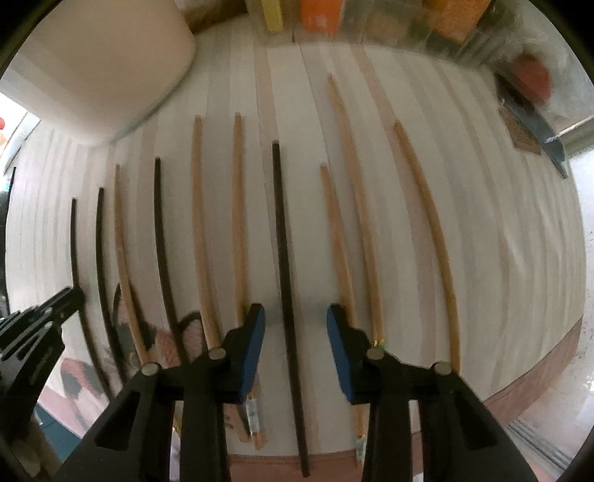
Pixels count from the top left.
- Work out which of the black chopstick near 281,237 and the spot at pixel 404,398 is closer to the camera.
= spot at pixel 404,398
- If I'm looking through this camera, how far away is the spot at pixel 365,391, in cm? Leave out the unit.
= 6
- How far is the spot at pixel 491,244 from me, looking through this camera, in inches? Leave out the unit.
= 5
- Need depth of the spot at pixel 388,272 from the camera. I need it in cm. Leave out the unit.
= 12
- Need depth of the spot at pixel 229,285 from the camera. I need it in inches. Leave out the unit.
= 5
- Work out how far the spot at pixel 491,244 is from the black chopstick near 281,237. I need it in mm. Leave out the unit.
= 147
